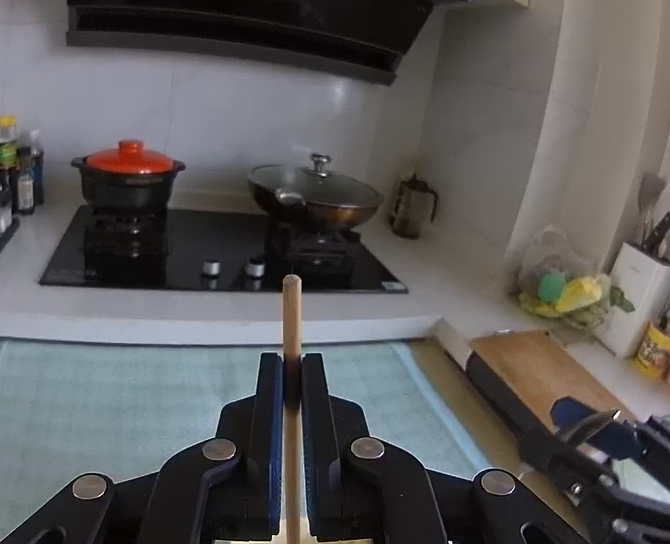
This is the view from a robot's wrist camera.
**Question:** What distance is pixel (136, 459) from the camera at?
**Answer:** Somewhere near 0.449 metres.

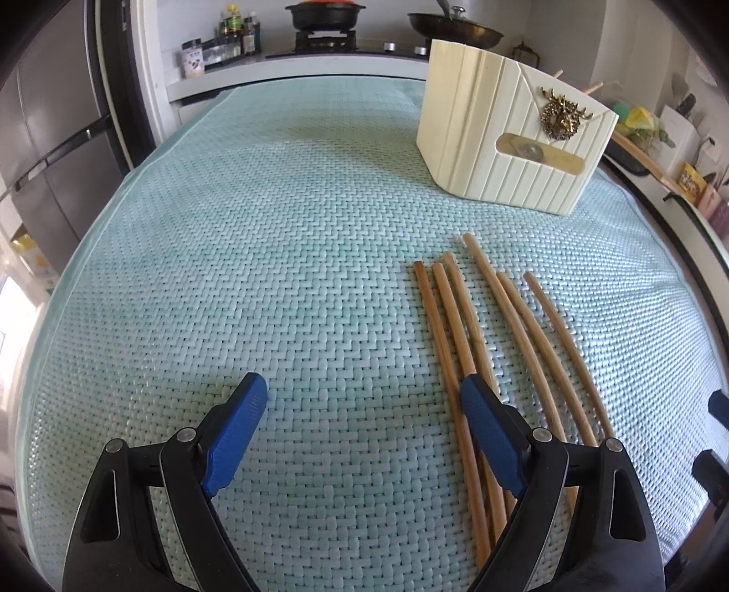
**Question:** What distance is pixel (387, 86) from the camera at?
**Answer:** Somewhere near 0.452 metres.

